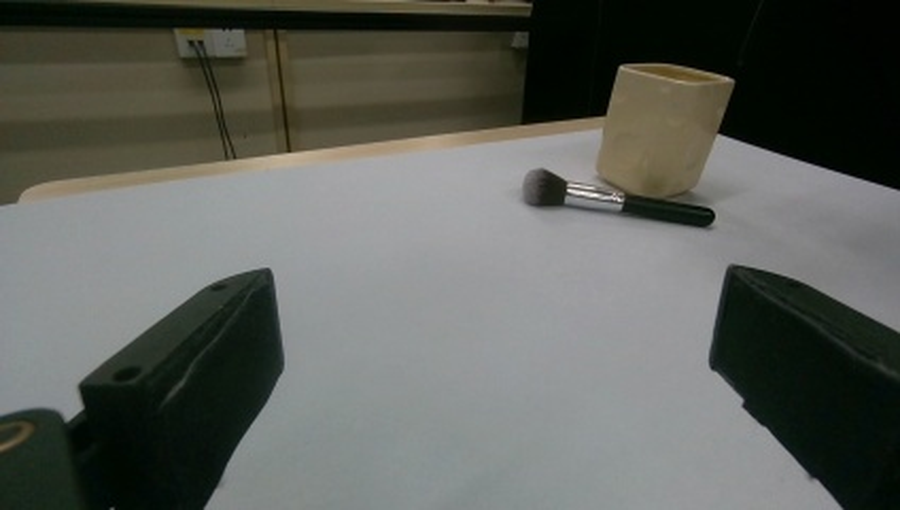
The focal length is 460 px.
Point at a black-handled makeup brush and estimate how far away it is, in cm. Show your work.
Location: (548, 192)
Edges: (523, 185), (710, 208)
Size in the image = √((710 − 523)² + (208 − 185)²) = 188 px
Physical size ≈ 16.2 cm
Distance = focal length × physical size / size in the image = 460 × 16.2 / 188 = 39.6 cm
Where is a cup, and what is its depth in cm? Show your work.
Location: (669, 98)
Edges: (606, 117), (711, 143)
Size in the image = √((711 − 606)² + (143 − 117)²) = 108 px
Physical size ≈ 9.6 cm
Distance = focal length × physical size / size in the image = 460 × 9.6 / 108 = 40.9 cm
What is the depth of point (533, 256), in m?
0.337
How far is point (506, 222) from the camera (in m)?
0.379
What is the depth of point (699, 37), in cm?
106.7
